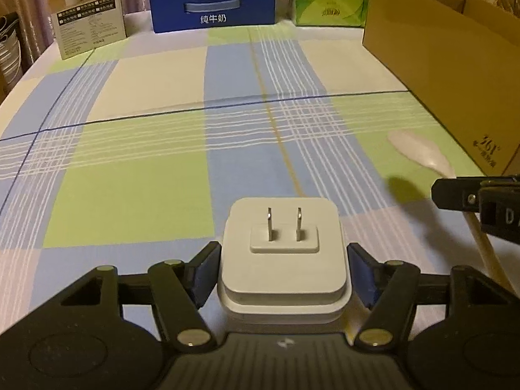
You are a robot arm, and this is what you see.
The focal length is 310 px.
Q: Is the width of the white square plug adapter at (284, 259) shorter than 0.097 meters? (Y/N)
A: Y
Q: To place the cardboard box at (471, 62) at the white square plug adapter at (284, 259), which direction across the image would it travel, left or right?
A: left
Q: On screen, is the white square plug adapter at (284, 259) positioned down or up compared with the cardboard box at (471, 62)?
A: down
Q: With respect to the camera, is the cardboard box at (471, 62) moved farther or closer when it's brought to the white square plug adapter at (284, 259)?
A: closer
